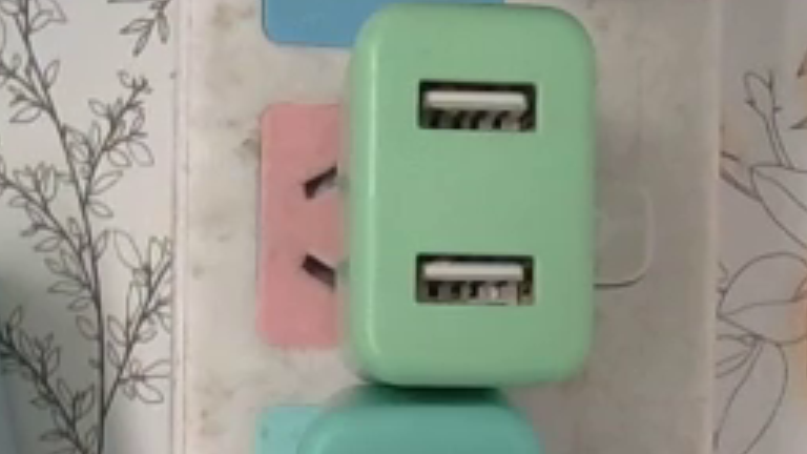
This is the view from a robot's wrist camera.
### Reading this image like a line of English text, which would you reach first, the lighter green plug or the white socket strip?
the lighter green plug

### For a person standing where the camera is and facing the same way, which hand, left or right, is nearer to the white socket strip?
right

